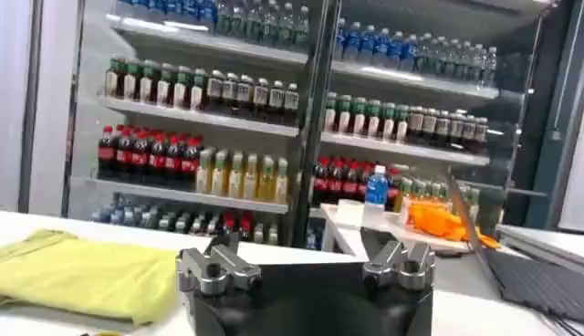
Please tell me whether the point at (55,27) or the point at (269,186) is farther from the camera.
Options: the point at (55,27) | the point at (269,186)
the point at (55,27)
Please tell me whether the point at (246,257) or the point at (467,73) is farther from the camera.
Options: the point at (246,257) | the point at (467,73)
the point at (467,73)
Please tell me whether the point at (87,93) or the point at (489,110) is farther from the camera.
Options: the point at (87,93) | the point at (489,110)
the point at (489,110)
